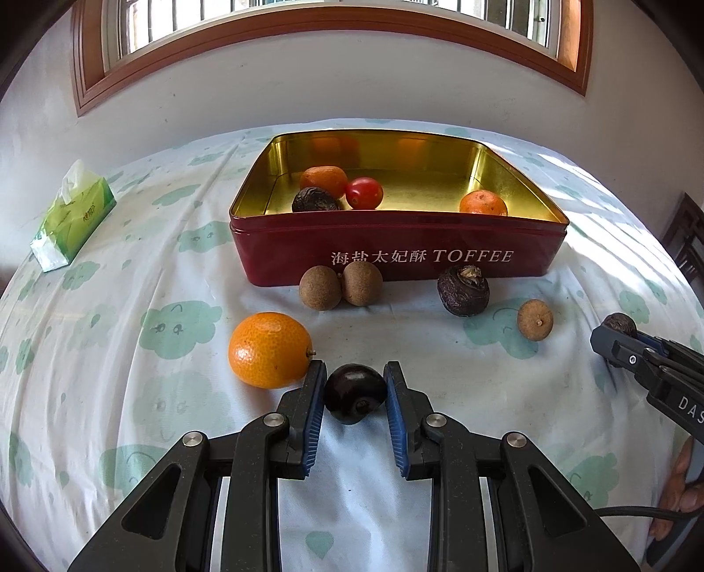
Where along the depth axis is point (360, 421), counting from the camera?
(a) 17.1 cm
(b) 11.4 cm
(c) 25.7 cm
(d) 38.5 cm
b
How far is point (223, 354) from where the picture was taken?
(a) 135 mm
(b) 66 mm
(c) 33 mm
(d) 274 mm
a
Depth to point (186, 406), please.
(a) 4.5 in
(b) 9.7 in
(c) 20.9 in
a
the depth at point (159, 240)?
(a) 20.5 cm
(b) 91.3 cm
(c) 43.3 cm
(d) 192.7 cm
a
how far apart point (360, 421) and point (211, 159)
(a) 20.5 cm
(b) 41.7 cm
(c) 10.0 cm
b
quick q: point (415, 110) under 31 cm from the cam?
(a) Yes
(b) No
b
